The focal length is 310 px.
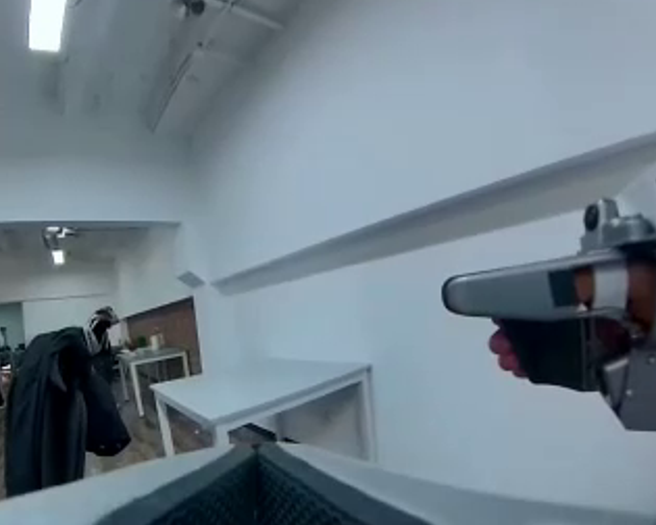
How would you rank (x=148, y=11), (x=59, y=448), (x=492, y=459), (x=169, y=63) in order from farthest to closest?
(x=169, y=63)
(x=148, y=11)
(x=492, y=459)
(x=59, y=448)

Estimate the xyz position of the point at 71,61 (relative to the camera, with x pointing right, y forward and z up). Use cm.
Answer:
(-185.3, 172.5, 164.2)

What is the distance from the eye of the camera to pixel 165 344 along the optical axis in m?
4.276

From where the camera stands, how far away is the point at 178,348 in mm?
3889

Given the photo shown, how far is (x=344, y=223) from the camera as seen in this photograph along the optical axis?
5.547ft

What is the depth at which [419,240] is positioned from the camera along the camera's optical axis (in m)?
1.562

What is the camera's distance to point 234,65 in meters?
2.287

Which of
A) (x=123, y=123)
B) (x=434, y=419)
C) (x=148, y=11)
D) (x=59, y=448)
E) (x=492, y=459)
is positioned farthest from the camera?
(x=123, y=123)

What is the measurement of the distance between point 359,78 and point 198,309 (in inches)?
99.61

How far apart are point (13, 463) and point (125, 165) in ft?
9.162

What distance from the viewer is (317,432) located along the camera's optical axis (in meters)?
2.045

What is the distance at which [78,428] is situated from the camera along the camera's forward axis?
476 mm

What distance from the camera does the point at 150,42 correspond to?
1966 mm

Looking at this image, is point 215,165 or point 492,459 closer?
point 492,459

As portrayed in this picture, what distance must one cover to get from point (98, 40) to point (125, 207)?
1427 mm

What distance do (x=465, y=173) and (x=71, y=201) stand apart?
285.9 cm

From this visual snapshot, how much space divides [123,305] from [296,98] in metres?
4.823

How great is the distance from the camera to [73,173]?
2177mm

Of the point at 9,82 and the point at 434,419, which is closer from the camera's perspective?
the point at 434,419

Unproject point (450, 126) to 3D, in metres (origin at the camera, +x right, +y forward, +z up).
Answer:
(0.522, 1.285, 0.565)

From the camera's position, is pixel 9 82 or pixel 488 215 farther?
pixel 9 82

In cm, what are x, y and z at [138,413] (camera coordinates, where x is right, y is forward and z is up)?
(-236.8, 326.0, -194.2)

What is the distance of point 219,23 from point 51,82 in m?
1.747
